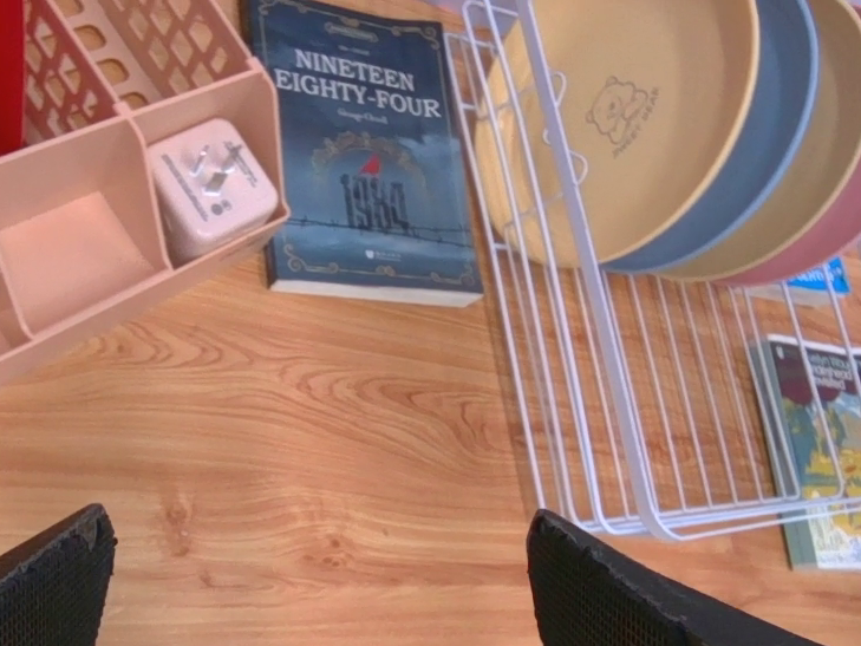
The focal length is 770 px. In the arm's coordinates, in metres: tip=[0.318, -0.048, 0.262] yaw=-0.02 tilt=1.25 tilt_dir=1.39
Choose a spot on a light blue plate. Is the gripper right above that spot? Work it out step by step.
Light blue plate: pixel (775, 126)
Going straight down, the gripper lands at: (91, 624)
Gap right in the picture: about 0.316 m
Gap up in the picture: about 0.271 m
Picture right, in the arm's axes = (cos(yaw), sin(yaw)) = (cos(-0.02), sin(-0.02)) = (1.000, -0.020)
Picture up, in the arm's axes = (-sin(yaw), cos(yaw)) = (0.020, 1.000)
Move = gap right * picture right + gap up * picture up = 0.316 * (1.000, -0.020) + 0.271 * (0.020, 1.000) = (0.321, 0.265) m
New position = tip + move = (0.318, -0.048) + (0.321, 0.265) = (0.639, 0.217) m
Length of the move = sqrt(0.321^2 + 0.265^2) = 0.416 m
Lined up (within 0.02 m)? 0.416 >= 0.02, so no
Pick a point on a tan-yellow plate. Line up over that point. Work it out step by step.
Tan-yellow plate: pixel (654, 52)
Going straight down, the gripper lands at: (91, 624)
Gap right in the picture: about 0.265 m
Gap up in the picture: about 0.327 m
Picture right, in the arm's axes = (cos(yaw), sin(yaw)) = (cos(-0.02), sin(-0.02)) = (1.000, -0.020)
Picture up, in the arm's axes = (-sin(yaw), cos(yaw)) = (0.020, 1.000)
Move = gap right * picture right + gap up * picture up = 0.265 * (1.000, -0.020) + 0.327 * (0.020, 1.000) = (0.272, 0.322) m
New position = tip + move = (0.318, -0.048) + (0.272, 0.322) = (0.590, 0.274) m
Length of the move = sqrt(0.272^2 + 0.322^2) = 0.422 m
Already lined up (within 0.02 m)? 0.422 >= 0.02, so no
